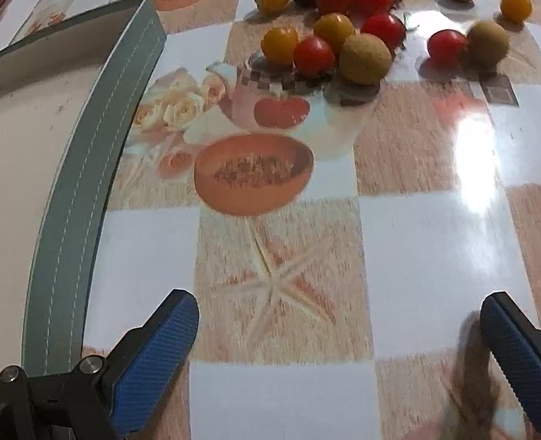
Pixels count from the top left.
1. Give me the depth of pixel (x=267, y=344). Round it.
12 centimeters
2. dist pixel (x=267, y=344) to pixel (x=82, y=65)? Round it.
22 centimeters
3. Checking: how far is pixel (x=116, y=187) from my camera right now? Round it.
16 centimeters
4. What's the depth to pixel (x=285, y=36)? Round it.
15 centimeters
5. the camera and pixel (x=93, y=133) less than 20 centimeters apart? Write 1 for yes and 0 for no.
1
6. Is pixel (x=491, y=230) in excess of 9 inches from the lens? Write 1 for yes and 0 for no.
0
